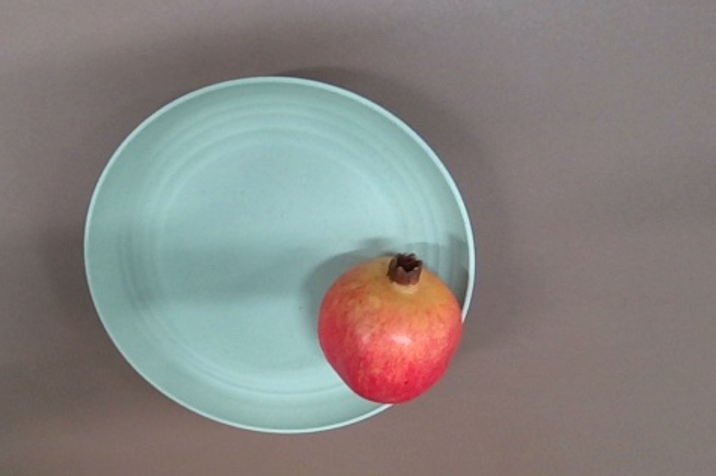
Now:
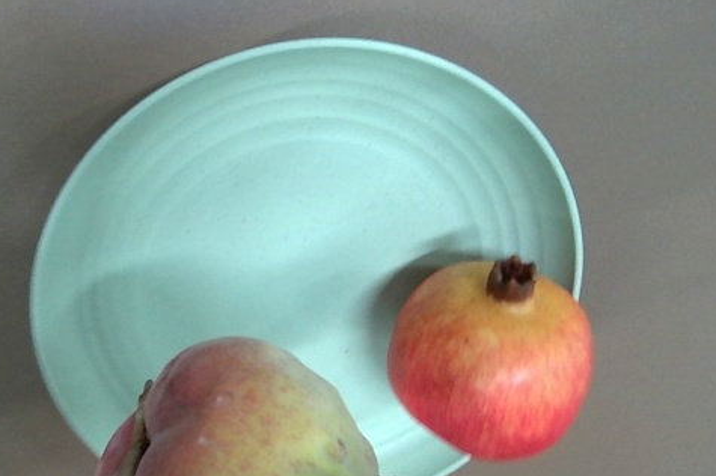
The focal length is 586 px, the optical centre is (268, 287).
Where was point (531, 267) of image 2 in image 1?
[419, 263]
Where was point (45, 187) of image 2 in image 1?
[119, 138]
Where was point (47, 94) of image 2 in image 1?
[134, 78]
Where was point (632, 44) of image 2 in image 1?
[541, 130]
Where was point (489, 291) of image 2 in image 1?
[388, 274]
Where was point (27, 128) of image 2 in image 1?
[117, 98]
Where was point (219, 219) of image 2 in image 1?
[226, 186]
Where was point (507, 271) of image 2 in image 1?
[400, 261]
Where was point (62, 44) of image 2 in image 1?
[150, 49]
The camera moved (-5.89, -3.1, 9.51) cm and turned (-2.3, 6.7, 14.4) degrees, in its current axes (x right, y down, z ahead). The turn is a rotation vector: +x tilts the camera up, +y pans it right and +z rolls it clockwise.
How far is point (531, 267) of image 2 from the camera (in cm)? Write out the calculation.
Match in image 1: (419, 263)
Lens distortion: small
Without the rotation = (419, 263) rotated by (2.3, -6.7, -14.4) degrees = (336, 213)
Disparity in x = 336 − 531 = -195 px
Pixels from centre = 336 − 268 = 68 px
Depth = (focal length × move right − pixels from centre × move ahead) / disparity = (586 × (-5.89) − 68 × 9.51) / (-195) = (-3451.54 − 646.68) / (-195) = -4098.22 / (-195) = 21.0 cm
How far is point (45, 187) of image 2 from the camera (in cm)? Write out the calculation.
Match in image 1: (119, 138)
Lens distortion: small
Without the rotation = (119, 138) rotated by (2.3, -6.7, -14.4) degrees = (4, 159)
Disparity in x = 4 − 45 = -41 px
Pixels from centre = 4 − 268 = -264 px
Depth = (focal length × move right − pixels from centre × move ahead) / disparity = (586 × (-5.89) − (-264) × 9.51) / (-41) = (-3451.54 − (-2510.64)) / (-41) = -940.9 / (-41) = 22.9 cm
